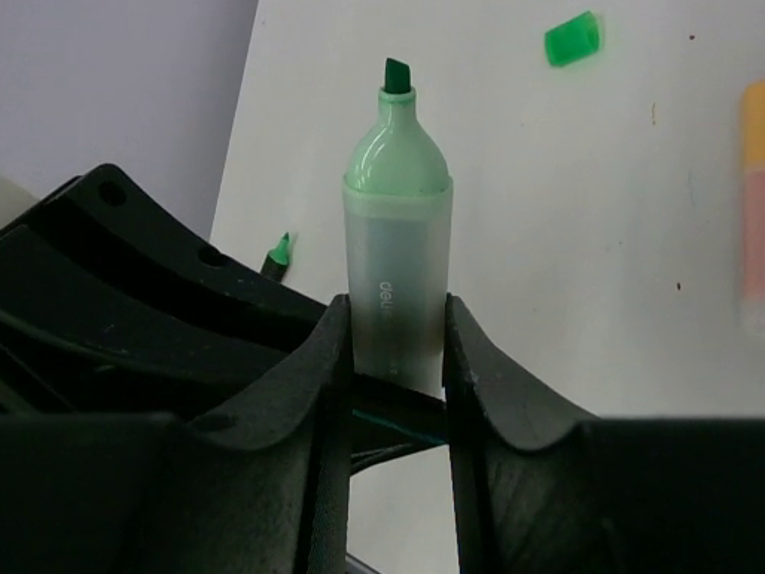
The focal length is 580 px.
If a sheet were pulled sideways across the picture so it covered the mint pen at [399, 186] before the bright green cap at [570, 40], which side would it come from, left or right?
left
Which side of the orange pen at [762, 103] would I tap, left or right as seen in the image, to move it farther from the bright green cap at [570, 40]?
left
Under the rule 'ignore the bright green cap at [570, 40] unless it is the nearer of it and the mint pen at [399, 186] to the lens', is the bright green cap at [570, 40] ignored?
yes
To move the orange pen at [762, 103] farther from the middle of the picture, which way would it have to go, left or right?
right
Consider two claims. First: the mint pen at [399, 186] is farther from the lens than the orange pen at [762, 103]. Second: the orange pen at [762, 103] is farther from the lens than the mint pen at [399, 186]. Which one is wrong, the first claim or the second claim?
the first claim
